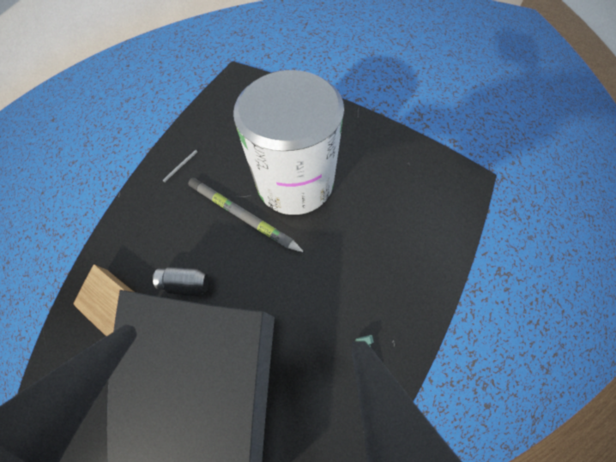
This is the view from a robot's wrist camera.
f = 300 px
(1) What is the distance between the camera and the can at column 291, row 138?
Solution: 17.7 cm.
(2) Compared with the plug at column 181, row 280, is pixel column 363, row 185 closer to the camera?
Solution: Nope.
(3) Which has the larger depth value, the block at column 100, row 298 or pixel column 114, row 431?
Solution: My answer is the block at column 100, row 298.
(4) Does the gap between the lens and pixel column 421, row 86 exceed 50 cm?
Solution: Nope.
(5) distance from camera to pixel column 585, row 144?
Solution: Maybe 32.1 cm.
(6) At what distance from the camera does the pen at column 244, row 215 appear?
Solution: 26.9 cm.
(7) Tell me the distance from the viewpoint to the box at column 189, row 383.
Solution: About 17.1 cm.
